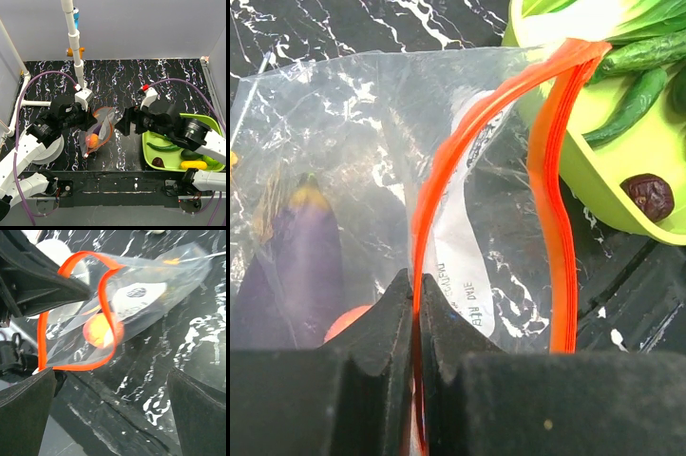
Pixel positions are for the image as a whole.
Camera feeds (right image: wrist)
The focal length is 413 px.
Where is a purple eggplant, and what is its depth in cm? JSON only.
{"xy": [298, 266], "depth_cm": 31.9}
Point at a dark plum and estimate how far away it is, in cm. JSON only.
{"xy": [649, 194], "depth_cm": 38.5}
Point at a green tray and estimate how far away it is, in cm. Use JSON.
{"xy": [636, 161], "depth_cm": 43.6}
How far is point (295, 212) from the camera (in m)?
0.329
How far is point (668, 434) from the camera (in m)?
0.029
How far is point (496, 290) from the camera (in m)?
0.378
